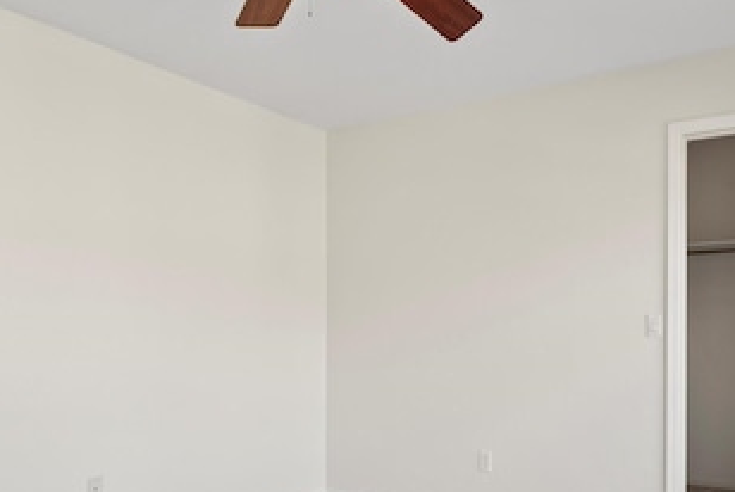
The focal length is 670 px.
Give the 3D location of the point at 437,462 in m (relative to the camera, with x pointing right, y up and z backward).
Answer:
(0.46, -1.38, -4.10)

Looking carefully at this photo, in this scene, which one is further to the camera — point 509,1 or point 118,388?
point 118,388

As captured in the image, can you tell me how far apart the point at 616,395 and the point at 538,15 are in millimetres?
1958

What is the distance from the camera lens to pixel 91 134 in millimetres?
3736

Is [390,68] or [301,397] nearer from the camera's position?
[390,68]

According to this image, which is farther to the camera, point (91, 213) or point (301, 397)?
point (301, 397)

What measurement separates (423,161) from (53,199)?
2.07m

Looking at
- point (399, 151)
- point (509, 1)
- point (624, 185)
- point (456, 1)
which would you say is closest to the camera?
point (456, 1)

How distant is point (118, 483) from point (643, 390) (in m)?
2.78

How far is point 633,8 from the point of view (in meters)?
2.92

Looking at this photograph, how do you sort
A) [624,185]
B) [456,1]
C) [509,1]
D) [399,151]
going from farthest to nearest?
[399,151]
[624,185]
[509,1]
[456,1]

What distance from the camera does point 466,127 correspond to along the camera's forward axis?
4.25m

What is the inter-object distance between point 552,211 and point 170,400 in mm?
2399

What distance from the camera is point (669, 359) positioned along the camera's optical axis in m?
3.23

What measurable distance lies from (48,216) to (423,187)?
6.79ft

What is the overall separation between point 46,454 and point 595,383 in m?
2.76

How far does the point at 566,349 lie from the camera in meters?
3.63

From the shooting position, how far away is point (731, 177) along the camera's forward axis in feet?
14.8

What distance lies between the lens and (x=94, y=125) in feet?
12.3

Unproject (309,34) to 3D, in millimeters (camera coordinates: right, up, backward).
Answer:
(-239, 992, -3467)

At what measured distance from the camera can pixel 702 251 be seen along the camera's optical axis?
4.49 m

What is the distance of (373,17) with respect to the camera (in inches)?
127

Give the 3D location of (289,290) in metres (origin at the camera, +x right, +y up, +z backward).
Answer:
(-0.48, -0.32, -4.62)
